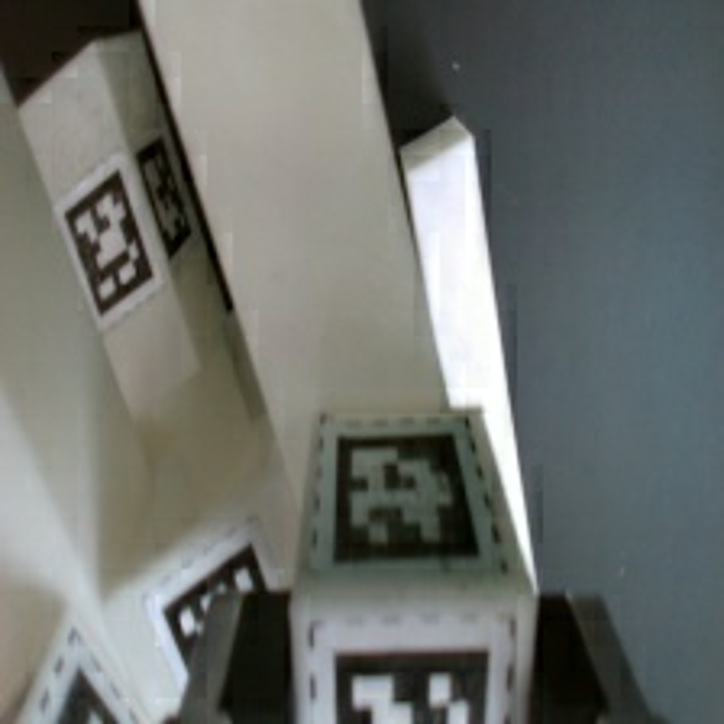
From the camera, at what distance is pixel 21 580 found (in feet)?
0.292

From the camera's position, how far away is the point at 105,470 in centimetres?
10.6

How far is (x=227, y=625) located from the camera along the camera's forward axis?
72 millimetres

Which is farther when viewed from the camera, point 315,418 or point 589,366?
point 589,366

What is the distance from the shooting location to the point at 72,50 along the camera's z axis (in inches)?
6.74

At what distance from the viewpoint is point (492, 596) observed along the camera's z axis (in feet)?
0.203

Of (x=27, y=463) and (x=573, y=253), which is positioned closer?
(x=27, y=463)

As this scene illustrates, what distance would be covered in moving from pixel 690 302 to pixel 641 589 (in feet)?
0.242

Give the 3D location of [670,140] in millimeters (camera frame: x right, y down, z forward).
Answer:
(108, -43, 182)

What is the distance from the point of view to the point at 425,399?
8.9 cm

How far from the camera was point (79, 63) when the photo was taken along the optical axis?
0.142 meters

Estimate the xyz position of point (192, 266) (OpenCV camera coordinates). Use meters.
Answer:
(-0.058, -0.017, 0.169)

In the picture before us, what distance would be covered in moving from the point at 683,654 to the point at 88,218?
257 millimetres

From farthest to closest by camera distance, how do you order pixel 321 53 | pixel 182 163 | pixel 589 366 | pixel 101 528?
pixel 589 366
pixel 182 163
pixel 101 528
pixel 321 53

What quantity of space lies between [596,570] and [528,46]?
0.127 meters

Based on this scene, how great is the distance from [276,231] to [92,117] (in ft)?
0.301

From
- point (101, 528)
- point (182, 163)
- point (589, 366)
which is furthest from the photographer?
point (589, 366)

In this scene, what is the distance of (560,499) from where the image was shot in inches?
8.31

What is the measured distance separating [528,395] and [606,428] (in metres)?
0.033

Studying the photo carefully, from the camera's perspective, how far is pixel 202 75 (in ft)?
0.257

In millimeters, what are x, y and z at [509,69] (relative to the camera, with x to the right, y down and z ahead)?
(49, -55, 176)

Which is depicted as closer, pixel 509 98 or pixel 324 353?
pixel 324 353

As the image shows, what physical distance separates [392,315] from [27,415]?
65mm
